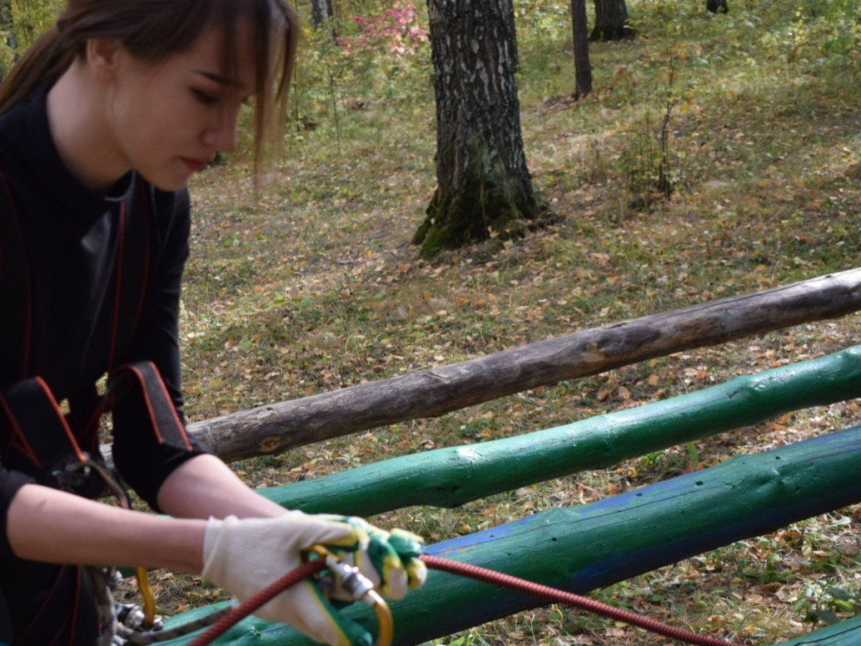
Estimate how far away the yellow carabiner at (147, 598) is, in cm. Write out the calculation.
Endpoints: (142, 568), (151, 628)
True size ~ 9.1 cm
Size in pixels = sqrt((151 - 142)**2 + (628 - 568)**2) = 61 px
Focal length ~ 1080 px
Depth = focal length * true size / size in pixels = 1080 * 9.1 / 61 = 161.1 cm
